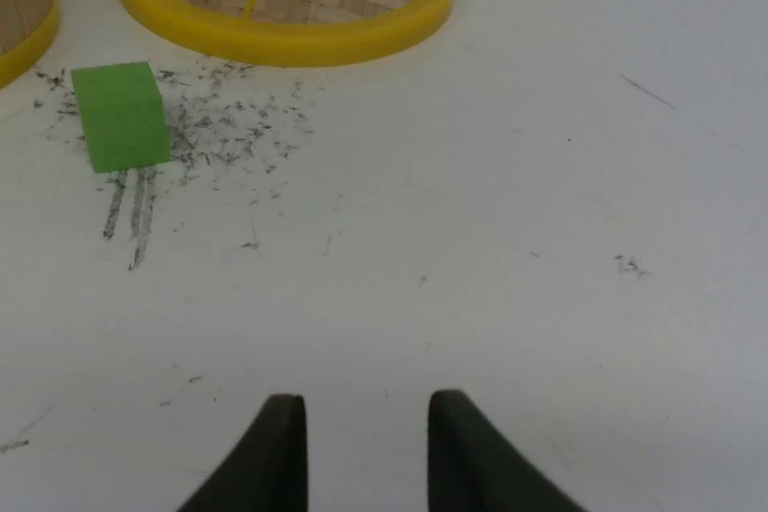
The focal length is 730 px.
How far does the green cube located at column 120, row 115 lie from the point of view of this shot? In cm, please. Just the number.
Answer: 31.7
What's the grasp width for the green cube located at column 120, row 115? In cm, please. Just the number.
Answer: 3.6
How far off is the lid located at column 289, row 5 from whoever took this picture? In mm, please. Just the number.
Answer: 434
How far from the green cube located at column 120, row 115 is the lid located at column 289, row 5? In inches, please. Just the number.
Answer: 6.4
